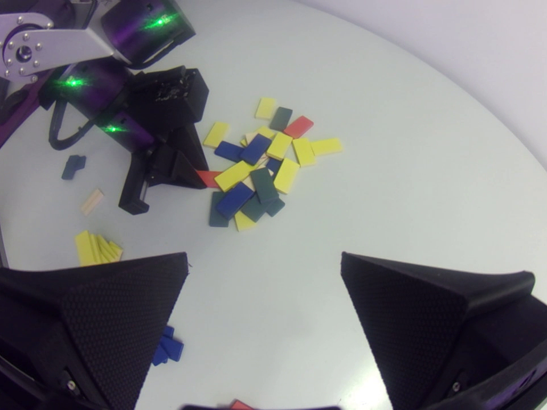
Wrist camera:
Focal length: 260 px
**Question:** Camera distance of the spot at (471, 121)? I need it in m. Number only.
**Answer:** 0.375

**Question:** Need depth of the spot at (434, 365) from the camera. I need it in m. Number only.
**Answer:** 0.046

**Question:** Depth estimate for the spot at (204, 342), please. I need it in m. Number only.
**Answer:** 0.235

**Question:** Along the viewing direction, how far away is the spot at (450, 84)? I need it in m. Number only.
**Answer:** 0.418

**Question:** Using depth, how far is the spot at (471, 121) from the spot at (435, 183)? I need it in m. Number only.
**Answer:** 0.211

